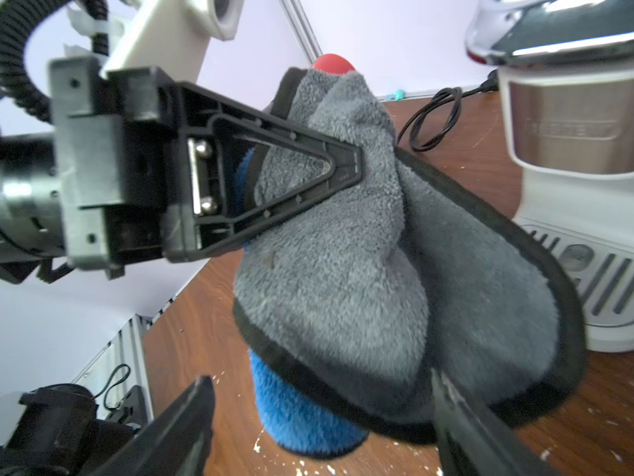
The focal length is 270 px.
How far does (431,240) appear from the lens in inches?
4.70

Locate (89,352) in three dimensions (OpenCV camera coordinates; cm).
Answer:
(-50.2, 23.4, 56.9)

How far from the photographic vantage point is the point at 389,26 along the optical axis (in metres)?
0.527

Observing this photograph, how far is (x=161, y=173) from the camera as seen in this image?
10.3cm

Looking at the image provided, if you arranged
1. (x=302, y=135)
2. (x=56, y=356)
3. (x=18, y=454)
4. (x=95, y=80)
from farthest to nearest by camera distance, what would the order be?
(x=56, y=356)
(x=18, y=454)
(x=302, y=135)
(x=95, y=80)

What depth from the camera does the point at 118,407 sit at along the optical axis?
431mm

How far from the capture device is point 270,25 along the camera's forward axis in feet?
2.017

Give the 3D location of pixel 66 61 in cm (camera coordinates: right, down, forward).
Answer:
(-8.1, -5.3, 8.4)

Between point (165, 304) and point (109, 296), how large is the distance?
0.369 ft

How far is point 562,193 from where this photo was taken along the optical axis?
0.692 feet

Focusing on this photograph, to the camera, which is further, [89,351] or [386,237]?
[89,351]

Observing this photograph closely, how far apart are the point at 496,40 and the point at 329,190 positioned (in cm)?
9.5

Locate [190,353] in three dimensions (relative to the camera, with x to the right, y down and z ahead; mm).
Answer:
(-213, 180, 440)

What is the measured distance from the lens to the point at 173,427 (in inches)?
2.59

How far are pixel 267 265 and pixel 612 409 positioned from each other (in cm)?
25.2

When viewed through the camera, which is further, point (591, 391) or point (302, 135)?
point (591, 391)

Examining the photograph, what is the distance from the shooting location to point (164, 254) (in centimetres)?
10.6

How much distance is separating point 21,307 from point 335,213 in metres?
0.682

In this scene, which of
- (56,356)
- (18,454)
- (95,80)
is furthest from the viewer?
(56,356)

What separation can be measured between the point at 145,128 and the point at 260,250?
0.061 meters

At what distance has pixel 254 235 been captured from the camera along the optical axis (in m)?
0.116

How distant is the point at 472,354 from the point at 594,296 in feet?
0.576

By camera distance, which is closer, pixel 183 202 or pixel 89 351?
pixel 183 202
